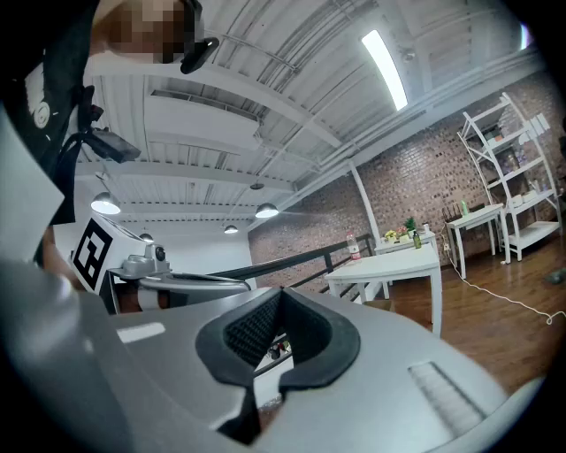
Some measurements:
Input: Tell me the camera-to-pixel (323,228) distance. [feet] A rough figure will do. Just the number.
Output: 9
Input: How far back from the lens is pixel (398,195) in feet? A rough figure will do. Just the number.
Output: 5
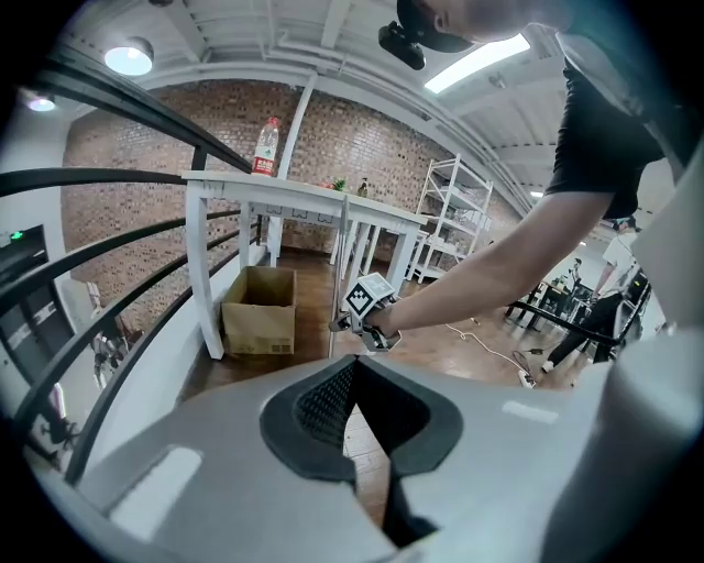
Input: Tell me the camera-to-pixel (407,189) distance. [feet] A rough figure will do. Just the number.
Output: 7
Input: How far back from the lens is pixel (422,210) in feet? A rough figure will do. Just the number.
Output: 7
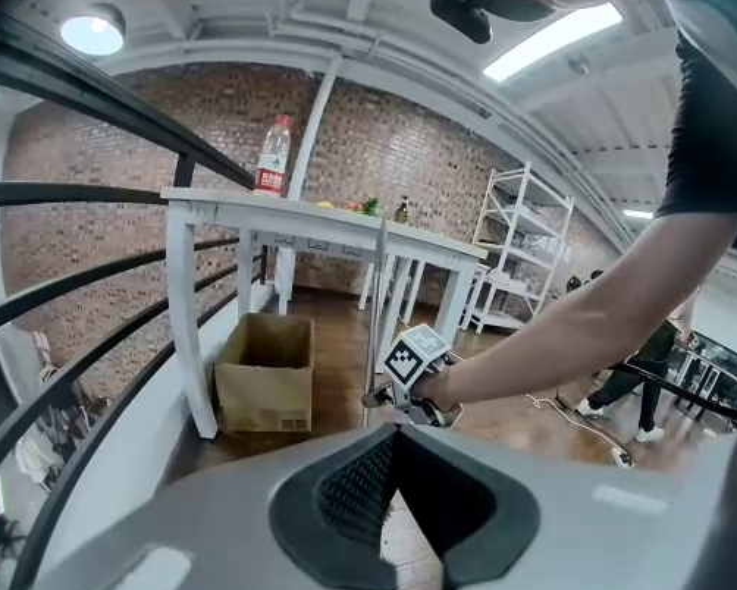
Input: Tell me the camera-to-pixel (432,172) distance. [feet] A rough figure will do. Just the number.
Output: 7
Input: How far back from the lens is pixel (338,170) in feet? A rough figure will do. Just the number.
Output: 7
